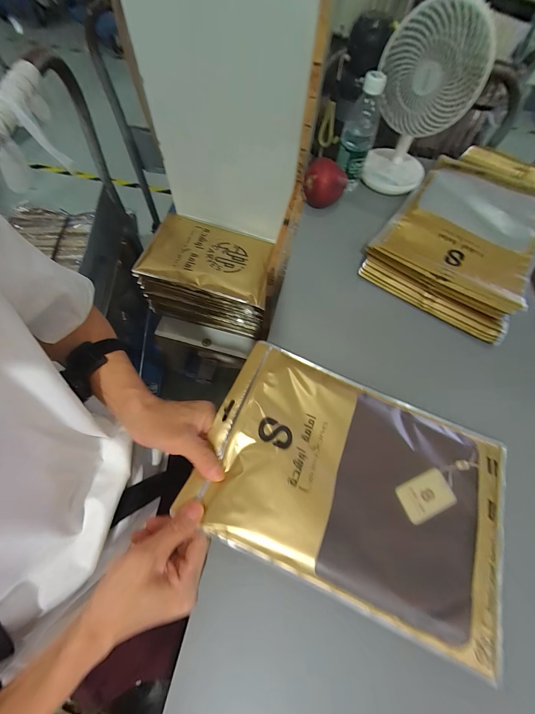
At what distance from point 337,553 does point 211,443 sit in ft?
0.582

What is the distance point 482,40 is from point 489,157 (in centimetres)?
29.5

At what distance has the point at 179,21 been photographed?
1.384 ft

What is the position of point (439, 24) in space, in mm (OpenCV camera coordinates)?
(252, -488, 401)

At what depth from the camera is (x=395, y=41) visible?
43.0 cm

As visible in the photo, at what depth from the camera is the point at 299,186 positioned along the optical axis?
59.3cm

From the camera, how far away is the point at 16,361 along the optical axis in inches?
8.66

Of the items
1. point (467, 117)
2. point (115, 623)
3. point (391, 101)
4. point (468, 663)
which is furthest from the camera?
point (467, 117)

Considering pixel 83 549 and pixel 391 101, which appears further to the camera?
pixel 391 101

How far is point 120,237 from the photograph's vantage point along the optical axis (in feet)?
2.780

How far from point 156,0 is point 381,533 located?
814 millimetres

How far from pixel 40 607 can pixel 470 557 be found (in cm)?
44.7

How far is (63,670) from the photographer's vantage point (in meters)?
0.212

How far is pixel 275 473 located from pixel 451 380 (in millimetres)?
332

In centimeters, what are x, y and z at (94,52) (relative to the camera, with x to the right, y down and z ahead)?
(-44.3, -77.9, 69.6)

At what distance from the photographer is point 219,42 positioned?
1.267ft

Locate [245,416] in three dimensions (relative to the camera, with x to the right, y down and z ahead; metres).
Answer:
(-0.027, 0.071, 0.326)

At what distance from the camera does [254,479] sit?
298mm

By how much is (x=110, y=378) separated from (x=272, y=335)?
0.745ft

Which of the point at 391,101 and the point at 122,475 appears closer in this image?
the point at 122,475

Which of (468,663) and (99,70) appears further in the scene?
(99,70)

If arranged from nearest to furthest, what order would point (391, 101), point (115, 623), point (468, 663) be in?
point (115, 623) → point (468, 663) → point (391, 101)

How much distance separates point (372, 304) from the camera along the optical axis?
48.6cm
